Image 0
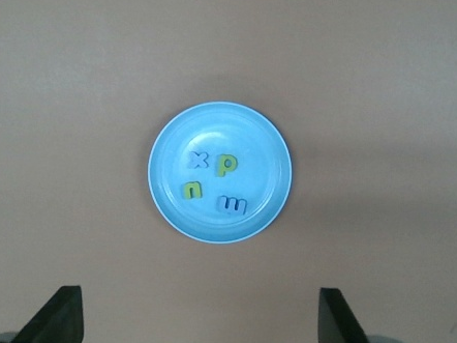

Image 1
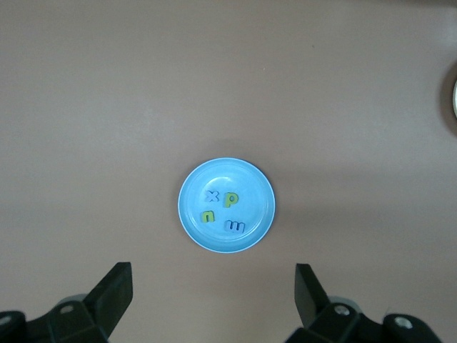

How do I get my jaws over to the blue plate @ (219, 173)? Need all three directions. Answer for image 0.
right: 0.1 cm, then up: 0.5 cm, then forward: 41.6 cm
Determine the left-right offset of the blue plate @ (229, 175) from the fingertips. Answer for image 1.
right: 0.7 cm
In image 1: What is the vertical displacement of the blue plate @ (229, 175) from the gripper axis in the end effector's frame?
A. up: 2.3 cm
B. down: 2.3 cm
A. up: 2.3 cm
